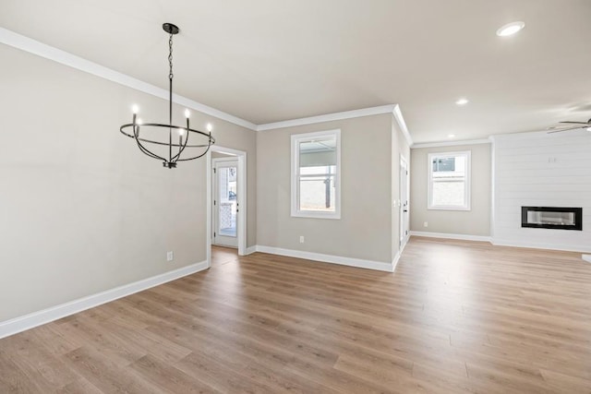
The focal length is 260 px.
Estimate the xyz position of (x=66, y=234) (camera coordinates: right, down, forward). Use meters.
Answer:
(-2.43, 0.40, 2.80)

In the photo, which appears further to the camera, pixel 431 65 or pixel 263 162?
pixel 263 162

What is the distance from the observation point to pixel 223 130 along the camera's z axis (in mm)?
4809

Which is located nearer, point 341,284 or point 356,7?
point 356,7

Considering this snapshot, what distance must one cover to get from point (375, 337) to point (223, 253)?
3947mm

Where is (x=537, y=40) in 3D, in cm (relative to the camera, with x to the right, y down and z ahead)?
(227, -147, 246)

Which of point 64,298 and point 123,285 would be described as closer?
point 64,298

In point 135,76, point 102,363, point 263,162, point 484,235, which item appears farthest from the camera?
point 484,235

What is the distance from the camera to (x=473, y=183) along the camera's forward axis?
7.23 meters

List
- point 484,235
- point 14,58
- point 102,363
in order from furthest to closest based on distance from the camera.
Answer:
point 484,235, point 14,58, point 102,363

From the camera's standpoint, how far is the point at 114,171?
10.6 ft

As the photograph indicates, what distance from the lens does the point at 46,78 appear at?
8.73 ft

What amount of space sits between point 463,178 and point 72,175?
27.6 feet

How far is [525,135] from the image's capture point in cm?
636

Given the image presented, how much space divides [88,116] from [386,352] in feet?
12.7

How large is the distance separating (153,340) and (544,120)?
293 inches

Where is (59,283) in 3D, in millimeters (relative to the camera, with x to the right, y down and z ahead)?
(-2470, 909, 2754)

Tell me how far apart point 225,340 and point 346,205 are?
3116 mm

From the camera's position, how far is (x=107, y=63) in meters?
2.98

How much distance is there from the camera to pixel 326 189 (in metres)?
5.07

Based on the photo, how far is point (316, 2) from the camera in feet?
6.63

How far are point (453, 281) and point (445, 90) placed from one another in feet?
9.14

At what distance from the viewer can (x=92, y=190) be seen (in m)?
3.02
